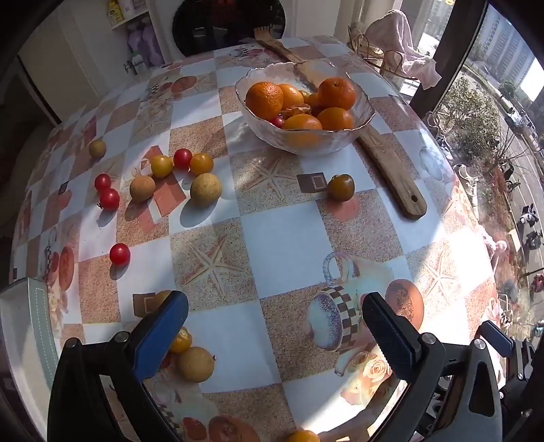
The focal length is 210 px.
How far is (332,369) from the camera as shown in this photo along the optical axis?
0.418ft

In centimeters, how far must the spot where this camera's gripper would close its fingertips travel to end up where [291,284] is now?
2.4

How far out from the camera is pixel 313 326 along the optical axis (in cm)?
14.0

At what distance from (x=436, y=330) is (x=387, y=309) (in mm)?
121

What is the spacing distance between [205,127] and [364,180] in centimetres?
17.8

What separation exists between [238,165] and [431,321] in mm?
230

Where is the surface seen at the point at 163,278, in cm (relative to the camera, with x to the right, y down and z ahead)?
(-8.9, 3.8, 15.0)

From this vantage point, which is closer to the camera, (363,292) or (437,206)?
(363,292)

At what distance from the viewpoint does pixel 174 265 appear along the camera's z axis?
15.4cm

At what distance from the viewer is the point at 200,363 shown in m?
0.12

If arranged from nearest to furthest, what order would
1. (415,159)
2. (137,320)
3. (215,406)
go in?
(215,406)
(137,320)
(415,159)

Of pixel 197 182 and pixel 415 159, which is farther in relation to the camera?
pixel 415 159

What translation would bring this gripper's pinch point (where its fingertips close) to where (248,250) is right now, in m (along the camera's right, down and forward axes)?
(-0.019, -0.021, 0.028)

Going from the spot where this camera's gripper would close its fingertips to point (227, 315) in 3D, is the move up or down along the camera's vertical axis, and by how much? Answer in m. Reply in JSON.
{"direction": "down", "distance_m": 0.026}

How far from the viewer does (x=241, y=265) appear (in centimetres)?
15.5

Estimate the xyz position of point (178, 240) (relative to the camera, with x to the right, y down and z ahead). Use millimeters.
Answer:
(-79, 7, 161)

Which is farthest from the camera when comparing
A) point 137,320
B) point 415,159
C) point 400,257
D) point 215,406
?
point 415,159

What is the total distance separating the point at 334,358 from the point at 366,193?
14.3 centimetres

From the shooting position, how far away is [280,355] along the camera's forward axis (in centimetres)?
13.2

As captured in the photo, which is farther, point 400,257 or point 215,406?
point 400,257

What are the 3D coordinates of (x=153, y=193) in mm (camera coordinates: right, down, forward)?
(-115, -37, 174)

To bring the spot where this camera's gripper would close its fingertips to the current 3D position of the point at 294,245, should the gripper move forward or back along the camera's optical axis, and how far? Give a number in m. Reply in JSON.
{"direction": "forward", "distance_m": 0.030}

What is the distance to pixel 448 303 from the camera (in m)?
0.14

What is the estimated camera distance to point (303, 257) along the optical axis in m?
0.16

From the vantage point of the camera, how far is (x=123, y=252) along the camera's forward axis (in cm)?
14.7

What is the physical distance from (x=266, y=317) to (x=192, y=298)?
57mm

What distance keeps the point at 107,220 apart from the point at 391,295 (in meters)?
0.27
